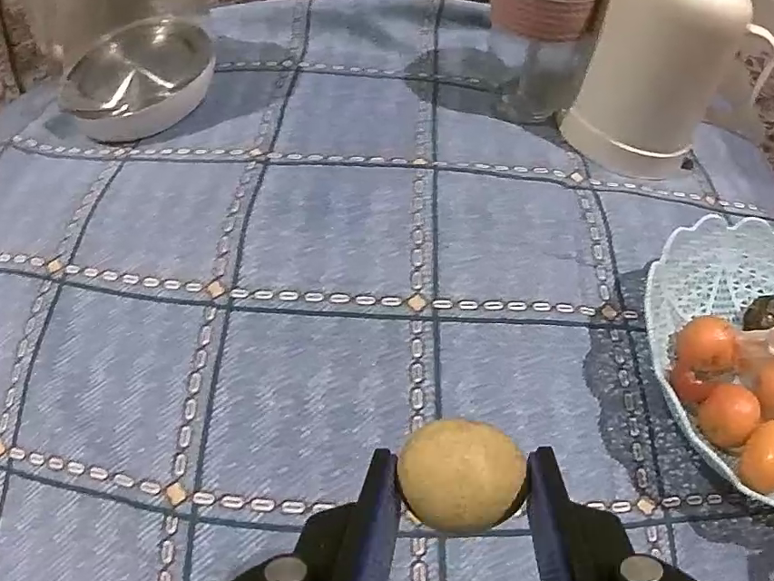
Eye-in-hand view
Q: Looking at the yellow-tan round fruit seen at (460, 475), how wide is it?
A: 1.1 inches
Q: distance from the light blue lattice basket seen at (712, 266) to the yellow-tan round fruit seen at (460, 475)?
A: 12.6 inches
